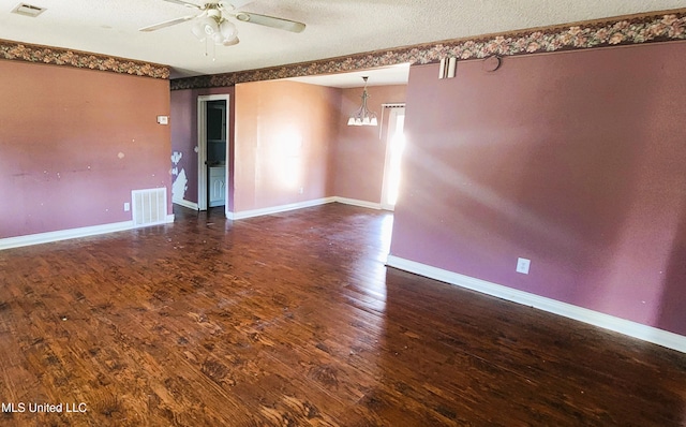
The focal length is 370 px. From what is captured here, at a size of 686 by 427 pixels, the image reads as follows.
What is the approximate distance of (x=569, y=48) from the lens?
9.39 ft

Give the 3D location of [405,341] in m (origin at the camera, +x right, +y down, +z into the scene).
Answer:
(0.44, 0.90, 2.60)

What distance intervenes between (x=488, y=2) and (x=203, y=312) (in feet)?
9.77

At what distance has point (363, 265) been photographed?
4.12 m

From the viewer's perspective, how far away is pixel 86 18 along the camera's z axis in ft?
9.71

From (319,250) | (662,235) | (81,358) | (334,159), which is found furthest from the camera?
(334,159)

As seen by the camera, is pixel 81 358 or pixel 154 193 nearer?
pixel 81 358

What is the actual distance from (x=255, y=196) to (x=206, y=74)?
2086 millimetres

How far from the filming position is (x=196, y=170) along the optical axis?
634cm

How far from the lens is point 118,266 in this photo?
12.2 ft

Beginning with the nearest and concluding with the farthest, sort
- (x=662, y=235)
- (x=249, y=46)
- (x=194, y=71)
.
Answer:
(x=662, y=235) → (x=249, y=46) → (x=194, y=71)

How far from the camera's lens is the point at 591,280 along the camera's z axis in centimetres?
296

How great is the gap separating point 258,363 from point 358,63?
3111mm

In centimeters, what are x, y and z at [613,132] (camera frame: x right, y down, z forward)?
(204, -61, 278)

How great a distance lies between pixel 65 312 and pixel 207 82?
4.29m

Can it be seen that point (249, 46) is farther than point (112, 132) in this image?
No

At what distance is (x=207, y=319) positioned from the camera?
2.77 meters

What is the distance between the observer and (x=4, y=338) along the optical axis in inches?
93.4

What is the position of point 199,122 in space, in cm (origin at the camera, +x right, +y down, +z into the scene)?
(-238, -151, 613)

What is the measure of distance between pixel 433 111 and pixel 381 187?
362cm

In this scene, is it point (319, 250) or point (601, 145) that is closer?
point (601, 145)

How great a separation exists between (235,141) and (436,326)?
4.28 metres

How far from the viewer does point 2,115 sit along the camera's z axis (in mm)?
3902
